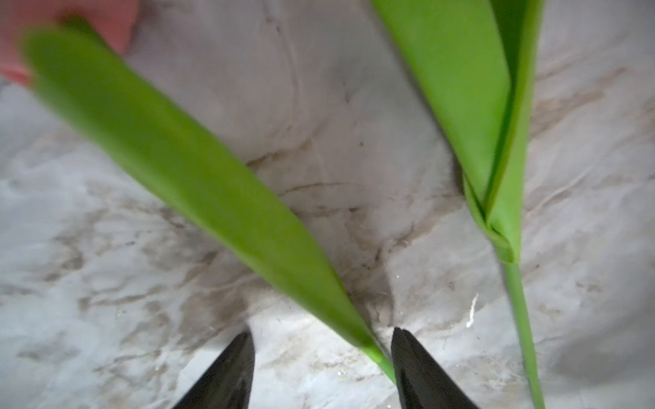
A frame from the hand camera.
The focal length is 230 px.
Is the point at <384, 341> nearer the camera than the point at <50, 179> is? no
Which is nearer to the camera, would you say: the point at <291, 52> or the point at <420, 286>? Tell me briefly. Going with the point at <291, 52>.
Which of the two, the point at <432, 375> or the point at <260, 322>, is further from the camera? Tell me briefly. The point at <260, 322> sits farther back.
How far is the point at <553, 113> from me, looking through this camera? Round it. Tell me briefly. I'd say 7 cm.
